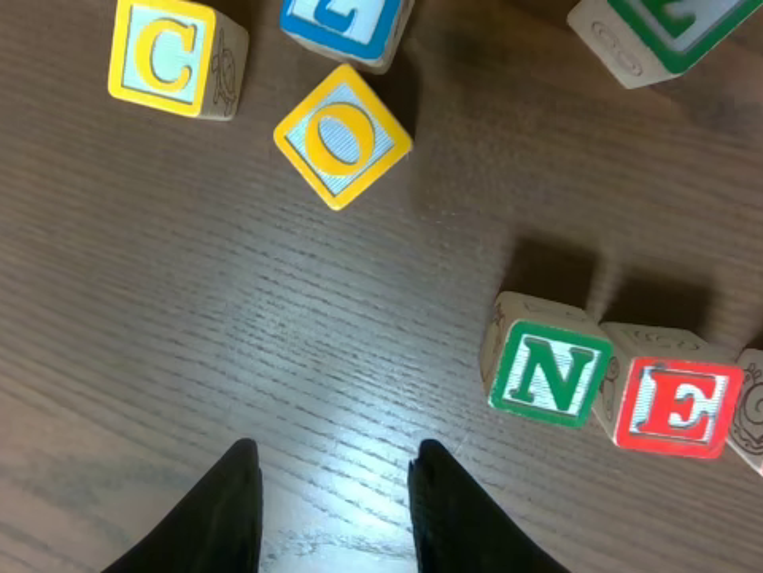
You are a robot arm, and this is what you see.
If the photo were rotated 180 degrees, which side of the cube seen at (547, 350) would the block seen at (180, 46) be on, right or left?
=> right
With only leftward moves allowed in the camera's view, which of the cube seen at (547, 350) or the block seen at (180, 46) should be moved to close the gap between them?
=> the cube
